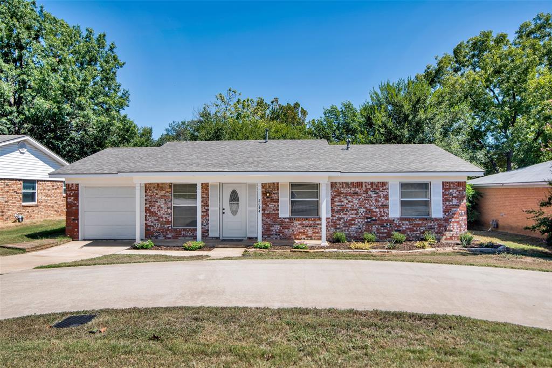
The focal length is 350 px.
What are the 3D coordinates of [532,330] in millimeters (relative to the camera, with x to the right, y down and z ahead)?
(3519, 2013, 4746)

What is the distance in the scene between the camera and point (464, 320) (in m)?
5.12

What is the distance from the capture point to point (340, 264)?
9.27 metres

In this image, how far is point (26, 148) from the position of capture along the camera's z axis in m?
19.2

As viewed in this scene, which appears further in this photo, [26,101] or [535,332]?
[26,101]

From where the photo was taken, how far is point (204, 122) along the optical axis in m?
33.2

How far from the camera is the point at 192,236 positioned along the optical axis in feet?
44.8

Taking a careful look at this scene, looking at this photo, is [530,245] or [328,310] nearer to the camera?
[328,310]

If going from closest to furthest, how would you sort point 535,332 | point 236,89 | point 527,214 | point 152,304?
point 535,332 → point 152,304 → point 527,214 → point 236,89

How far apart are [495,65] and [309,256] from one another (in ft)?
91.9

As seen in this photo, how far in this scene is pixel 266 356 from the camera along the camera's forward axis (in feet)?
13.3

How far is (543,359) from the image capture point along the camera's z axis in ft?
12.8

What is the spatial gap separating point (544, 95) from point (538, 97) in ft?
1.28

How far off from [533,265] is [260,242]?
26.1ft

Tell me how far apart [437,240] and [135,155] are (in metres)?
13.4

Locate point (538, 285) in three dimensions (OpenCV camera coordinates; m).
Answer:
(5.38, 2.08, 7.10)

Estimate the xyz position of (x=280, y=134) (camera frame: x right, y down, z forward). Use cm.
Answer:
(38, -411, 2894)

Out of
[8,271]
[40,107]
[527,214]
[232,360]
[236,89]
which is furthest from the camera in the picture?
[236,89]

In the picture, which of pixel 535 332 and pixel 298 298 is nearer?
pixel 535 332

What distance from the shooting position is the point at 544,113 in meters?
25.1

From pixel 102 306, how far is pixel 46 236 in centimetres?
1086

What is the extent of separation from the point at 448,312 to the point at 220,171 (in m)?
8.69

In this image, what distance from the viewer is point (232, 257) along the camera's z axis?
10.3m
